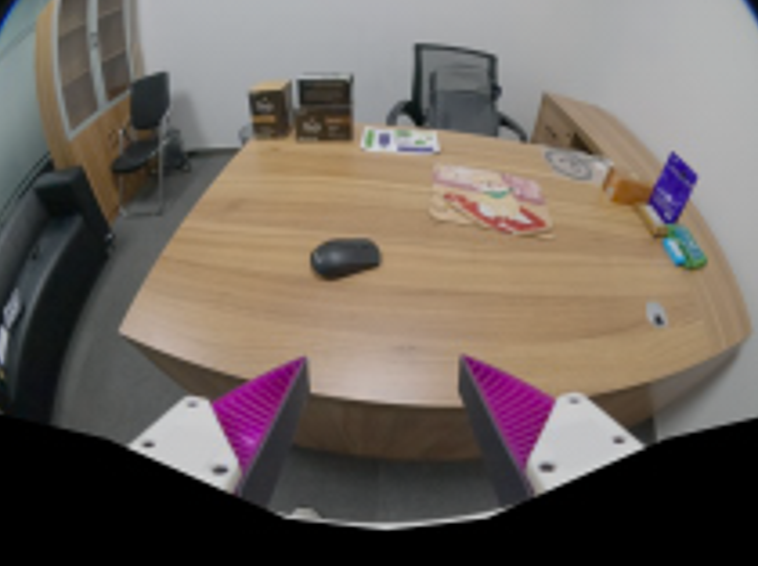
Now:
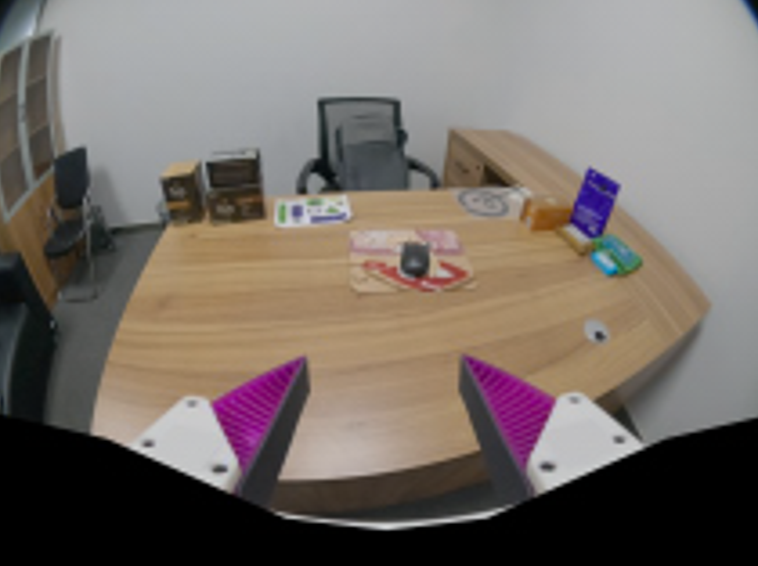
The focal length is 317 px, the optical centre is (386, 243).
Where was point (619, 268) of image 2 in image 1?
[686, 260]
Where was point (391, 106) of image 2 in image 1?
[488, 60]
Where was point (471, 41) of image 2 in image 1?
[568, 12]
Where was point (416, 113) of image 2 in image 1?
[510, 77]
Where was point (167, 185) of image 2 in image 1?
[255, 99]
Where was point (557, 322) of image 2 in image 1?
[623, 294]
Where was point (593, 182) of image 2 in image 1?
[675, 167]
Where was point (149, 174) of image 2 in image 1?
[234, 102]
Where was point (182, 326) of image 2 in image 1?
[249, 228]
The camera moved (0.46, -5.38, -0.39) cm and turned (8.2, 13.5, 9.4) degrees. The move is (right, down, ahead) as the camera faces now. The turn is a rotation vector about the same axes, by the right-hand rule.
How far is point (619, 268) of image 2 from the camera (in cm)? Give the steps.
In image 1: (686, 260)
Lens distortion: too large to triangulate
Depth by eye ≈ 67.4 cm
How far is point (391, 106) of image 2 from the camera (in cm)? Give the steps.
In image 1: (488, 60)
Lens distortion: too large to triangulate
Depth by eye ≈ 150.5 cm
